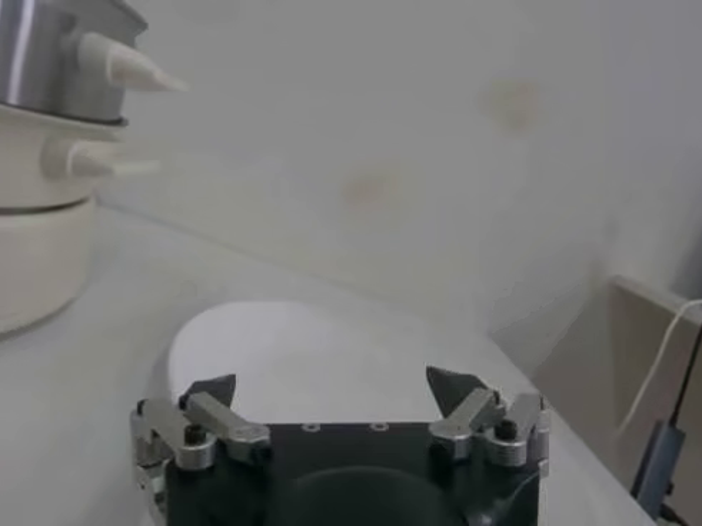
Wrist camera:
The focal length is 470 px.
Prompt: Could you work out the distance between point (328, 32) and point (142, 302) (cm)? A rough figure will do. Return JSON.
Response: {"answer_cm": 42}

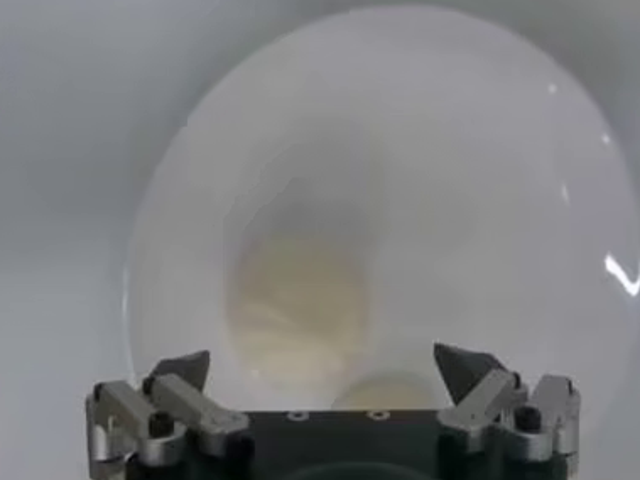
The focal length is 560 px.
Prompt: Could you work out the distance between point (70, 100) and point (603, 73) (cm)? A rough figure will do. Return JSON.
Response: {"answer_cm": 32}

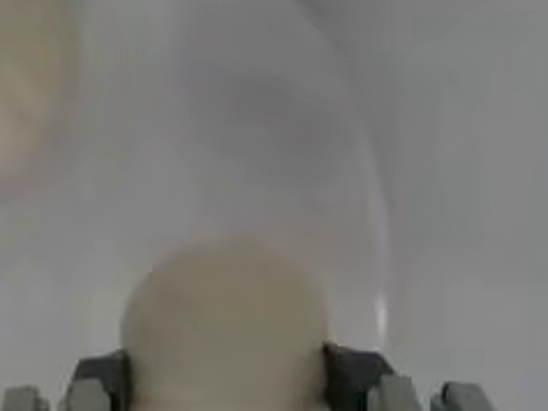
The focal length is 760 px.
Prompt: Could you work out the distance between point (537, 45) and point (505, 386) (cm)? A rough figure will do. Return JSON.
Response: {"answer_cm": 14}

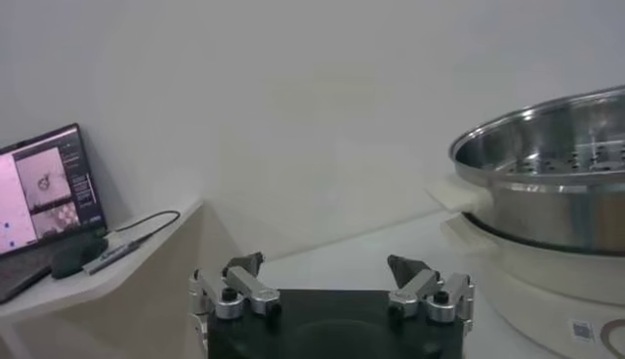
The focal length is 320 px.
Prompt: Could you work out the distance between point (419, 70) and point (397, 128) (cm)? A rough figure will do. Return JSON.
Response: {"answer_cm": 12}

